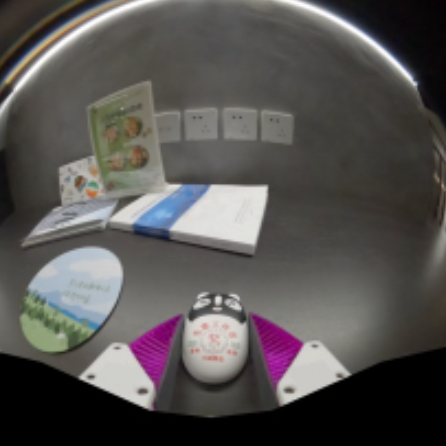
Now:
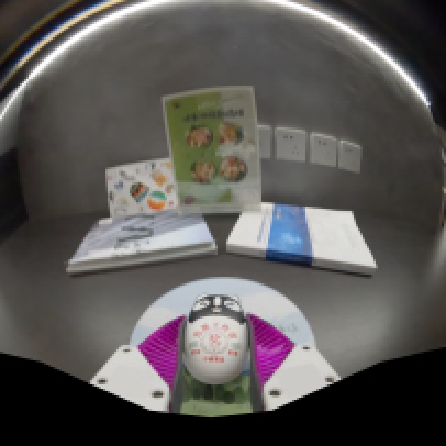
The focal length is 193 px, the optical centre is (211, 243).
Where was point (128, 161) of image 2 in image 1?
[75, 159]
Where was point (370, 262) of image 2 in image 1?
[248, 238]
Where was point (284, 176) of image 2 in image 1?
[197, 157]
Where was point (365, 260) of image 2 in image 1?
[243, 236]
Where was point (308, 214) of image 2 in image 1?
[210, 191]
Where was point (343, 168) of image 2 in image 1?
[268, 140]
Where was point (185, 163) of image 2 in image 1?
[104, 157]
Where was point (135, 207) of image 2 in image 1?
[78, 196]
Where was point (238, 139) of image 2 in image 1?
[139, 130]
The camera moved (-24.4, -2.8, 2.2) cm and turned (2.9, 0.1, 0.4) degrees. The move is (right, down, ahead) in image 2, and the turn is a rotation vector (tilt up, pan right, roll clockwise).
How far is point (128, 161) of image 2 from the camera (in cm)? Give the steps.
Match in image 1: (75, 159)
Lens distortion: too large to triangulate
Depth: about 50.1 cm
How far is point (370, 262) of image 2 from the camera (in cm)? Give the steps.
Match in image 1: (248, 238)
Lens distortion: too large to triangulate
Depth: about 26.4 cm
